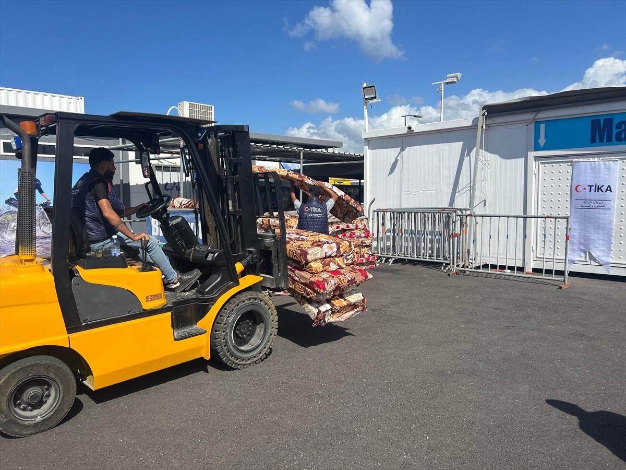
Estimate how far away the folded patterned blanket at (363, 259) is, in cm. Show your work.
Edge pixels: (351, 261), (376, 259)
Actual size ≈ 38.6 cm
Size in pixels = √((376 - 351)² + (261 - 259)²) = 25 px
Focal length ≈ 460 px
Distance from the camera = focal length × actual size / size in pixels = 460 × 38.6 / 25 = 710.2 cm
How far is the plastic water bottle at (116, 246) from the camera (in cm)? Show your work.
Edge pixels: (114, 234), (116, 256)
Actual size ≈ 22.8 cm
Size in pixels = √((116 - 114)² + (256 - 234)²) = 22 px
Distance from the camera = focal length × actual size / size in pixels = 460 × 22.8 / 22 = 476.7 cm
